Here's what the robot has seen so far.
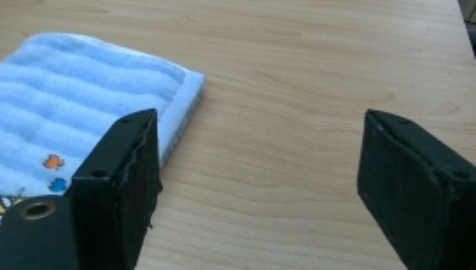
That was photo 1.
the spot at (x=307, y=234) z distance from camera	20 cm
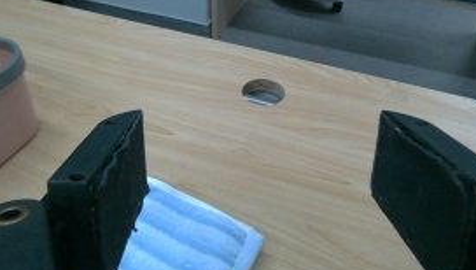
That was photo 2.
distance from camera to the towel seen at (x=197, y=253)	27 cm
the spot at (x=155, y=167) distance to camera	35 cm
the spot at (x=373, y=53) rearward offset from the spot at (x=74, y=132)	121 cm
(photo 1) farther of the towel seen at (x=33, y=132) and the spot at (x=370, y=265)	the towel seen at (x=33, y=132)
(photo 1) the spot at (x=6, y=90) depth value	24 cm
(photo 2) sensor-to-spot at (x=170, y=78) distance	45 cm
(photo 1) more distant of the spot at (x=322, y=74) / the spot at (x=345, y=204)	the spot at (x=322, y=74)
